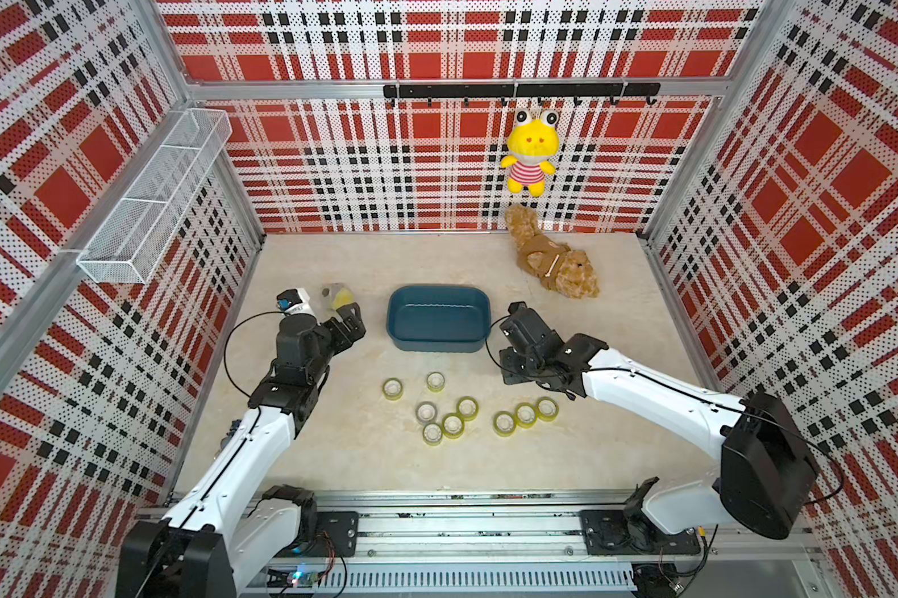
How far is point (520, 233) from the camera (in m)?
1.09
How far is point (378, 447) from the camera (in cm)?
85.7
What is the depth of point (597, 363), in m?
0.57
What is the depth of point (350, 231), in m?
1.29
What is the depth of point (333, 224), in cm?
127.4
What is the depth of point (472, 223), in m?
1.29
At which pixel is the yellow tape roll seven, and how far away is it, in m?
(504, 424), 0.877 m
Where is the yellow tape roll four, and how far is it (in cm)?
(467, 408), 90.4 cm
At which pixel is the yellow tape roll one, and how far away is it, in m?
(392, 389), 0.924 m
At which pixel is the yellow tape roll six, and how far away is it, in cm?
(453, 425), 87.9 cm
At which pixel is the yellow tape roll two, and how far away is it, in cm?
(435, 381), 93.9 cm
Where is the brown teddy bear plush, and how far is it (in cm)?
(563, 270), 103.7 cm
